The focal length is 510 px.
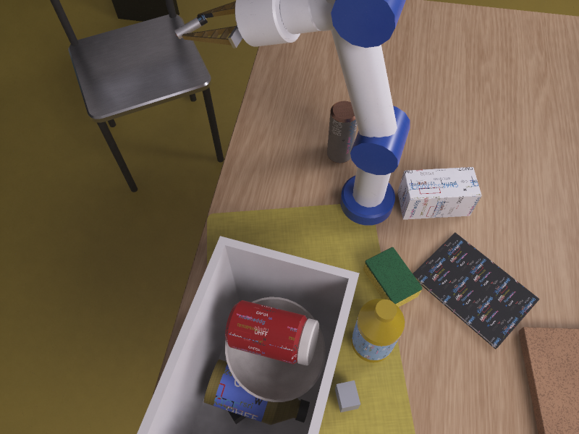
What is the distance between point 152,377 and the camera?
5.667 ft

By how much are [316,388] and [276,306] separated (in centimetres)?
16.7

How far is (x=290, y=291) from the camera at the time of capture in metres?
0.784

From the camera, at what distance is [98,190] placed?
83.34 inches

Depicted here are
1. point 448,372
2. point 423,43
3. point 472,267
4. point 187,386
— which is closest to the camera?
point 187,386

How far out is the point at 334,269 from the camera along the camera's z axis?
2.258ft

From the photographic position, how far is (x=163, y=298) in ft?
6.143

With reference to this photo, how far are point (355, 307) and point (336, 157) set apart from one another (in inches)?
12.29

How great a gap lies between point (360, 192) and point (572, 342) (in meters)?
0.427

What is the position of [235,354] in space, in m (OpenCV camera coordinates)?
(-0.077, 0.197, 0.730)

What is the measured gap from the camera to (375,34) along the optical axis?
608 mm

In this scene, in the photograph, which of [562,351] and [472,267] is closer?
[562,351]

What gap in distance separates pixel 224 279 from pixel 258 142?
1.369ft

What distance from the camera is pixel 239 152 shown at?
1069mm

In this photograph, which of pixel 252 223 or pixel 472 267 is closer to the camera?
pixel 472 267

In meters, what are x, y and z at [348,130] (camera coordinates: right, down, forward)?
(0.111, -0.163, 0.960)

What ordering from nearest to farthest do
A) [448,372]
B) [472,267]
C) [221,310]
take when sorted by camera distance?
[221,310]
[448,372]
[472,267]

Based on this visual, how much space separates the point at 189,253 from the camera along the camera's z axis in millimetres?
1964

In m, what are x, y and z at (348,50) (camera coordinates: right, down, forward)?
(0.077, -0.216, 0.663)

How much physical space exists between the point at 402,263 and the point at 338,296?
19.7 cm

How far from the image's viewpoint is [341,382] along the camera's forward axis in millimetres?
827

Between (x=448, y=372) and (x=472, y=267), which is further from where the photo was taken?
(x=472, y=267)

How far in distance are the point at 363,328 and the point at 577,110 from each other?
750 millimetres
